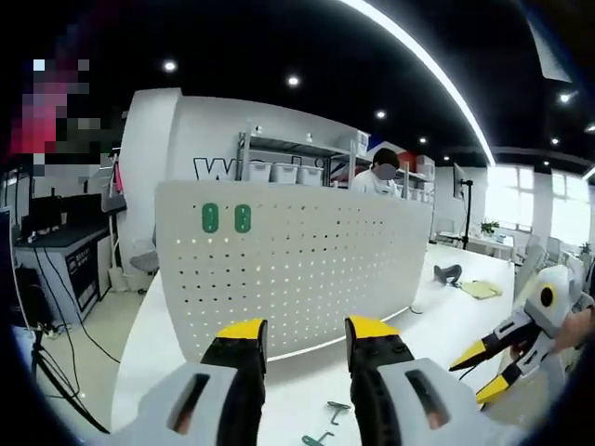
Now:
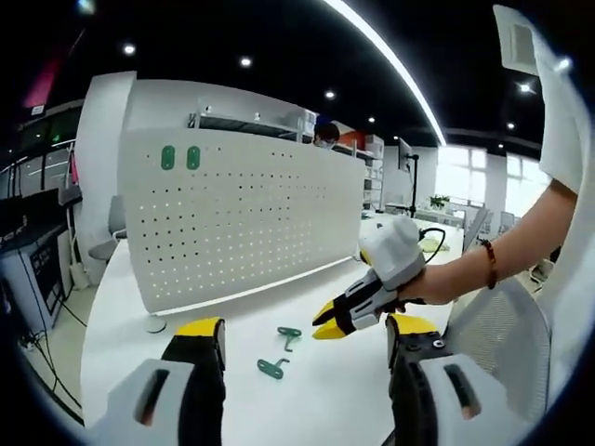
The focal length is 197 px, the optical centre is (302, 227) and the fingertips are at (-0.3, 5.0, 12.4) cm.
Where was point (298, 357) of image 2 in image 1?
[344, 430]
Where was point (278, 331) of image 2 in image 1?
[327, 404]
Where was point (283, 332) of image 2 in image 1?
[332, 404]
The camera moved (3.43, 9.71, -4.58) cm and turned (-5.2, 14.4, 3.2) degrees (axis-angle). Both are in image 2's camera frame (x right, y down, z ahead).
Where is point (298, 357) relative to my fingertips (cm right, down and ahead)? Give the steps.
In image 1: (344, 430)
Lens distortion: too large to triangulate
Depth ≈ 27.4 cm
Right of the camera ≈ -0.6 cm
Down from the camera ≈ 21.4 cm
Offset = (right, down, depth) - fingertips = (-0.6, 21.4, 27.4) - (-0.3, 5.0, 12.4) = (-0.3, 16.4, 15.0) cm
Between the fingers? no
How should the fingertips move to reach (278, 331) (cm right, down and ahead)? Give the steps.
In image 1: (327, 404)
Lens distortion: too large to triangulate
Depth ≈ 32.7 cm
Right of the camera ≈ -4.5 cm
Down from the camera ≈ 19.2 cm
Offset = (right, down, depth) - fingertips = (-4.5, 19.2, 32.7) - (-0.3, 5.0, 12.4) = (-4.2, 14.2, 20.3) cm
Between the fingers? no
